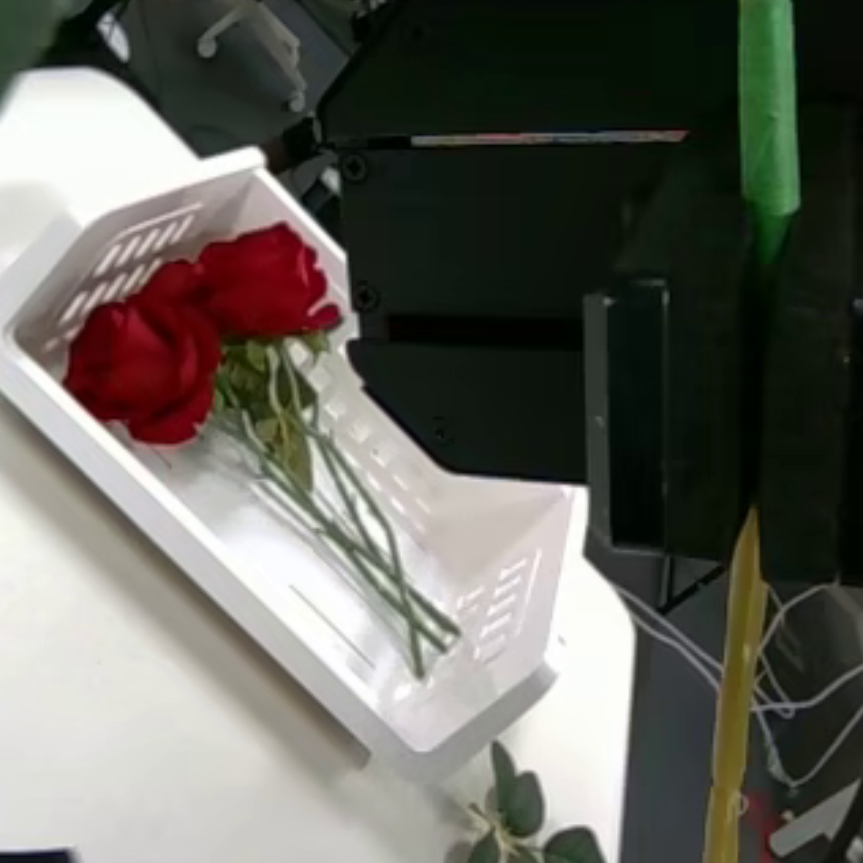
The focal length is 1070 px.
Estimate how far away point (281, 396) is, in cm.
72.0
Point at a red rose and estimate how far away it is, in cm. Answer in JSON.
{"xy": [273, 281], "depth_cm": 65.7}
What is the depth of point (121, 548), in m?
0.58
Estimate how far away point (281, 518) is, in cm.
69.4
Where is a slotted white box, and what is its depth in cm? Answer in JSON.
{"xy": [502, 564], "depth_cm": 78.1}
